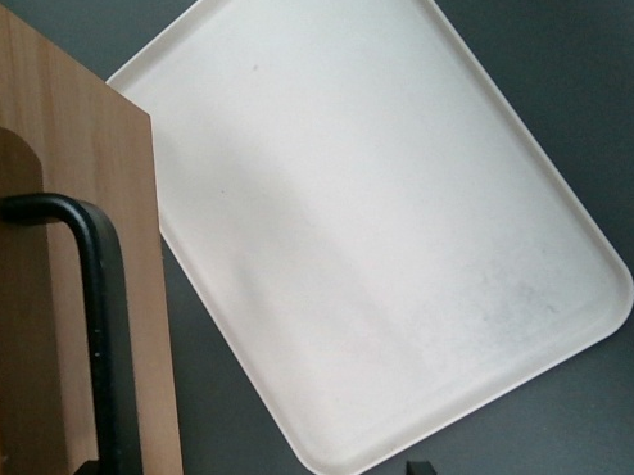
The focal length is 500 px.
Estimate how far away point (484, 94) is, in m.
0.351
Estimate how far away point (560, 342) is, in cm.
34.6
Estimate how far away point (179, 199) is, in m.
0.411
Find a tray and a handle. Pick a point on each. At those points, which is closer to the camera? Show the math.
Tray: pixel (392, 258), depth ≈ 37.2 cm
Handle: pixel (36, 209), depth ≈ 14.4 cm
Comparison: 14.4 < 37.2
Closer: handle
